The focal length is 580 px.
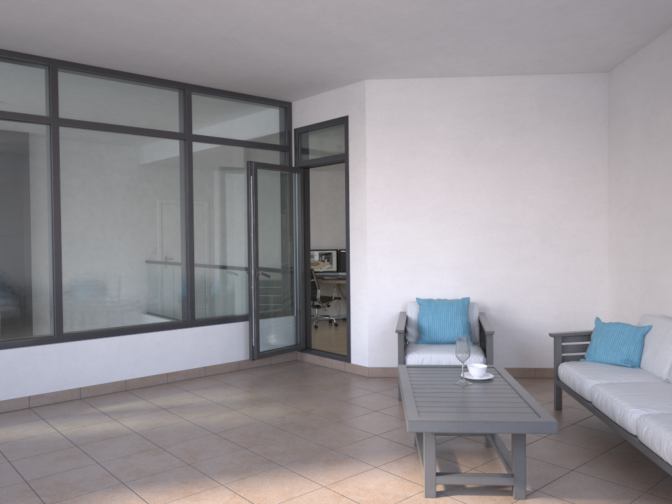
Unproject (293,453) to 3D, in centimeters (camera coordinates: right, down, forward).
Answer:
(-27, 127, 368)

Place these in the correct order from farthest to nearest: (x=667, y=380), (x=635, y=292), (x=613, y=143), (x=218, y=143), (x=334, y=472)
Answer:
(x=218, y=143)
(x=613, y=143)
(x=635, y=292)
(x=667, y=380)
(x=334, y=472)

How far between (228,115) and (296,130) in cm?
82

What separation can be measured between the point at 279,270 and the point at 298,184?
38.5 inches

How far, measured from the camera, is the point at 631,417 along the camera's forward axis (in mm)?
3223

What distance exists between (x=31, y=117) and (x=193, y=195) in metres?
1.58

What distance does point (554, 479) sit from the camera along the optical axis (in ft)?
10.6

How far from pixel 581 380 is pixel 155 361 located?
369cm

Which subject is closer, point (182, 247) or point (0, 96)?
point (0, 96)

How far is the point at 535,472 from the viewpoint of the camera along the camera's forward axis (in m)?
3.35

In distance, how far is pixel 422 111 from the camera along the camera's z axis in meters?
5.61

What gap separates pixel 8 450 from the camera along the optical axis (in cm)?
379

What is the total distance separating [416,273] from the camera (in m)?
5.65

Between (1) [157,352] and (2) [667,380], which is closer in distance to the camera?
(2) [667,380]

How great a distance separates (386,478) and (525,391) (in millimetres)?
930

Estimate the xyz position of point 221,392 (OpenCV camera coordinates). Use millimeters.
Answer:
(-1019, 1253, 5180)

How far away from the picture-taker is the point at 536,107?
18.2 feet

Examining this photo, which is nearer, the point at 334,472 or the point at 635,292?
the point at 334,472

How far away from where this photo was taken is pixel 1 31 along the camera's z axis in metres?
4.27

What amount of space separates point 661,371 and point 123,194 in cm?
456

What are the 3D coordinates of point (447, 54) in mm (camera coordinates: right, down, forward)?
(938, -1663, 4908)

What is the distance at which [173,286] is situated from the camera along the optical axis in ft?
18.5

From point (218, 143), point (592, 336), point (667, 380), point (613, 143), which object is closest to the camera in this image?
point (667, 380)
